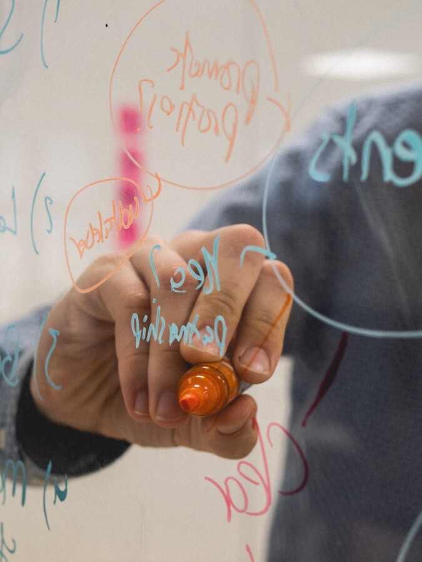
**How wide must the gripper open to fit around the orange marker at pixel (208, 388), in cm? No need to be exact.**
2

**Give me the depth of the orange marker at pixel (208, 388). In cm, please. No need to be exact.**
35

